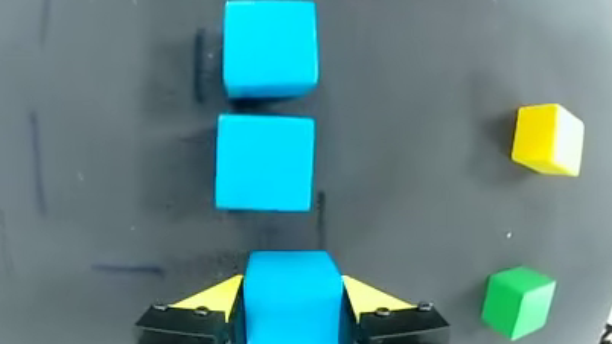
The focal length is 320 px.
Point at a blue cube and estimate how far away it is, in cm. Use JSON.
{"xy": [268, 34], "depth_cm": 9.8}
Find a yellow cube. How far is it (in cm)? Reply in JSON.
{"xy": [548, 136], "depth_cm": 11.9}
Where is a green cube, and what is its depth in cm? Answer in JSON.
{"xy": [518, 293], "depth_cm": 12.2}
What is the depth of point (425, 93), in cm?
13.7
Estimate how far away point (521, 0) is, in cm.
14.5
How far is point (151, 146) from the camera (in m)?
0.123
